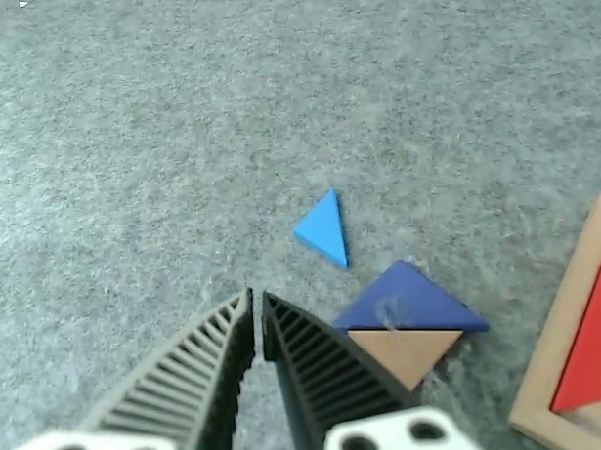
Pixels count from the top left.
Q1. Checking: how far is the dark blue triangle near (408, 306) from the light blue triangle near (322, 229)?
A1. Roughly 60 millimetres in a straight line.

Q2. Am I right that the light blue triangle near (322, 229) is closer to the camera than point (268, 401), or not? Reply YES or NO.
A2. NO

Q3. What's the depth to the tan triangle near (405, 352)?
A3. Around 177 millimetres.

